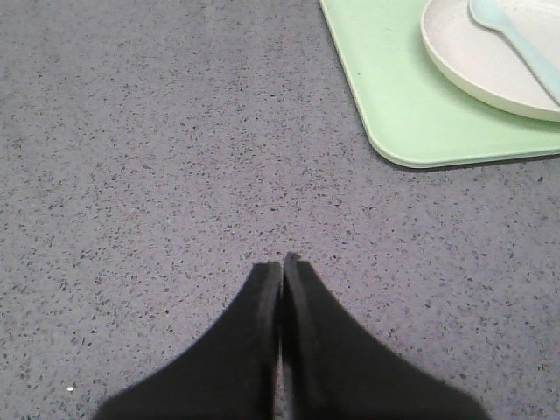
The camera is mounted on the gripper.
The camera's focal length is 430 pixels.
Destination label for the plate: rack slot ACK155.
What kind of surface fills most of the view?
A speckled grey, stone-like surface

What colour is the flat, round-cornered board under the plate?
Pale green

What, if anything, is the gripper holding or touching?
The gripper does not appear to be holding or touching anything.

In three-dimensional space, how far apart are the plate at pixel (472, 52) and the point at (424, 229)?
206 millimeters.

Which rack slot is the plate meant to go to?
ACK155

